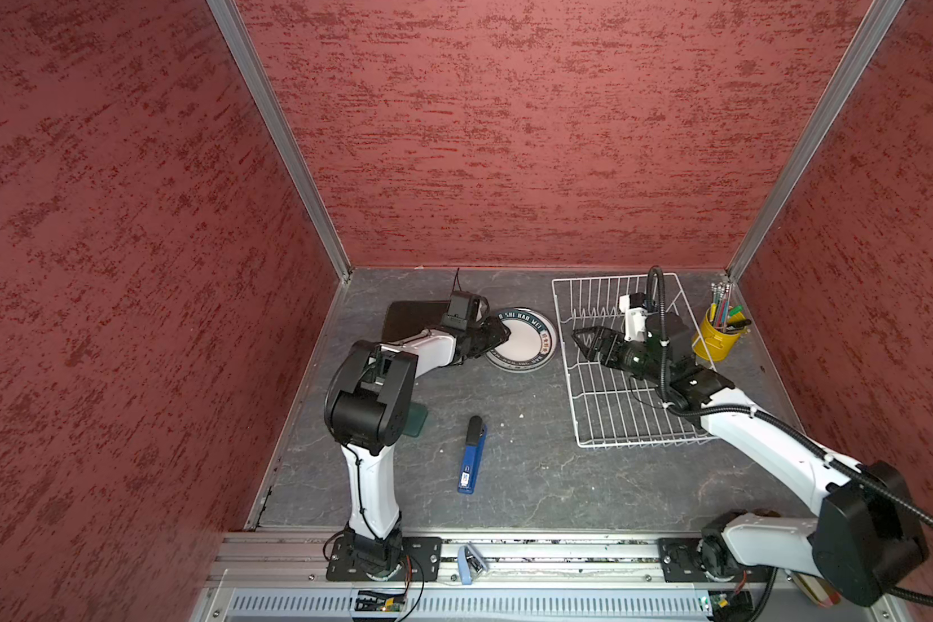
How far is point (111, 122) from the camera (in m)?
0.560
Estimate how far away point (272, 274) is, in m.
0.928
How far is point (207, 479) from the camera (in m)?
0.726
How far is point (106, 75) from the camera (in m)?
0.550
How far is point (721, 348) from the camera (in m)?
0.986
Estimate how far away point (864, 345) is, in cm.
81.2
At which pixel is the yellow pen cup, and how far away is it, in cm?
(716, 345), 98.7 cm
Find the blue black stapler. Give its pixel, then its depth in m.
(477, 429), 0.872 m
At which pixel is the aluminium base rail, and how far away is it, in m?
(538, 581), 0.740 m
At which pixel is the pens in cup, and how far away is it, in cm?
(724, 317), 99.3 cm
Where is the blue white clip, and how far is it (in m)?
(470, 562), 0.733 m
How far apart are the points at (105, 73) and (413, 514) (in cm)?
84.2
